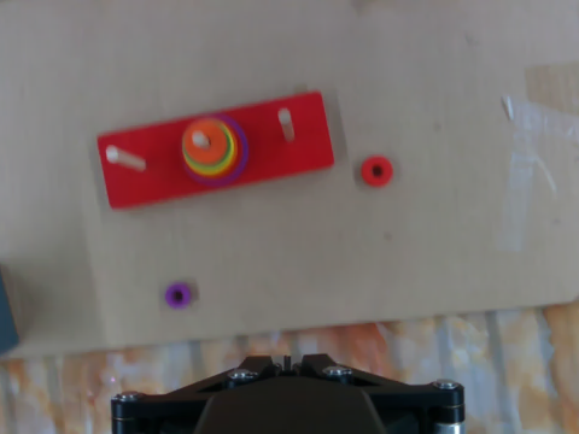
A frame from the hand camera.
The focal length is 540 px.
How far off is the spot at [56, 375] from whoever took this picture (inches)?
17.7 inches

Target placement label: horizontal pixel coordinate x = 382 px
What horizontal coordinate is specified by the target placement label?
382 px

How far away from the viewer does the spot at [234, 122] sit (inches)?
16.4 inches

Determine whether the tiny orange-red Hanoi block at pixel [208, 136] is positioned farther from the camera than the small purple disc at pixel [179, 294]. True or false?
false

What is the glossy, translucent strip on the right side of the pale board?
It appears to be a piece of clear adhesive tape.

Checking: how far is the spot at [28, 109] from my camera right now (inches)?
17.5 inches

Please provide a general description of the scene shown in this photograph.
A red rectangular base with upright pegs rests on a pale board, with coloured rings stacked on its middle peg. Two loose rings, one red and one purple, lie on the board nearby. A dark gripper is visible at the bottom edge, in front of a surface with an orange and white pattern.

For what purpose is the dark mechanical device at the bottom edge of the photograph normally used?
It is a gripper, which is normally used for grasping and holding objects.

